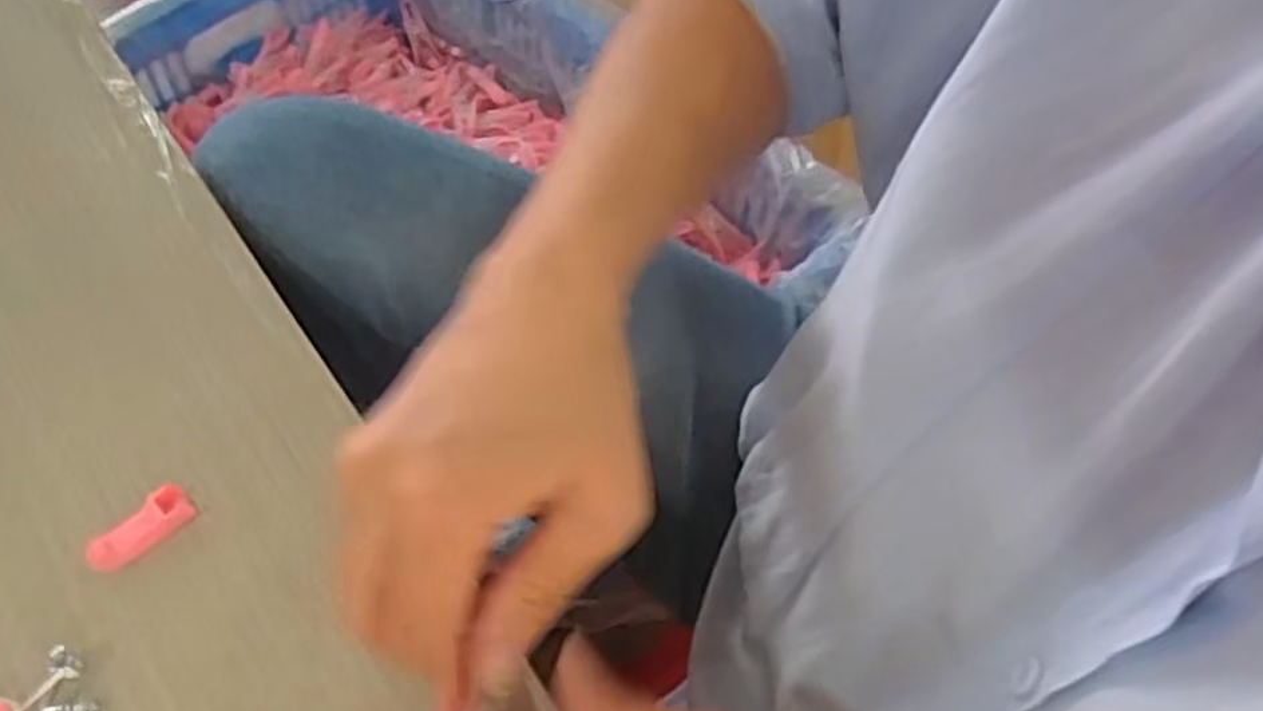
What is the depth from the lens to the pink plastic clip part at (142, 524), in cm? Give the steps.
Edge pixels: (93, 570), (187, 493)
Physical size parallel to the image plane ≈ 3.9 cm
Size in pixels = √((187 - 93)² + (570 - 493)²) = 122 px
Focal length ≈ 960 px
Distance from the camera = focal length × physical size / size in pixels = 960 × 3.9 / 122 = 30.7 cm
